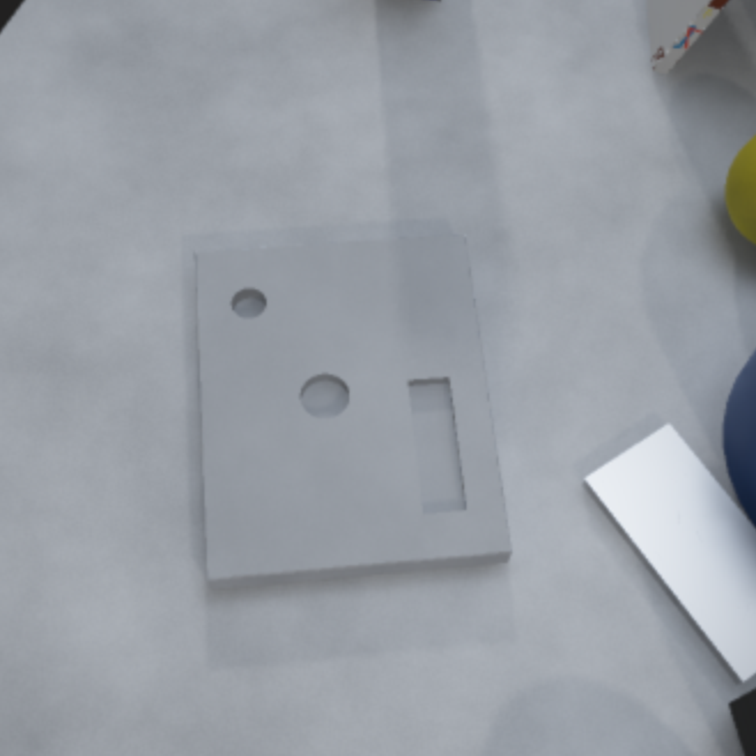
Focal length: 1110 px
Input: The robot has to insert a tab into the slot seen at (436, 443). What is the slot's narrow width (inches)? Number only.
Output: 0.5
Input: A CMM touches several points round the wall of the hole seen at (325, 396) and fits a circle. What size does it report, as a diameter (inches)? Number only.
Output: 0.6
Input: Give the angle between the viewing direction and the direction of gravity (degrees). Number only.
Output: 26
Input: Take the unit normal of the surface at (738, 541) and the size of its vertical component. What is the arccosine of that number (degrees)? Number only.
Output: 0
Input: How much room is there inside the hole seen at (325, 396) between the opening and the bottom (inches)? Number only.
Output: 0.2
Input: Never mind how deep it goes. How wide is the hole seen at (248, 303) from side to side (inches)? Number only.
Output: 0.4
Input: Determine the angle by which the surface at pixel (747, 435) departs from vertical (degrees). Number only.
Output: 0
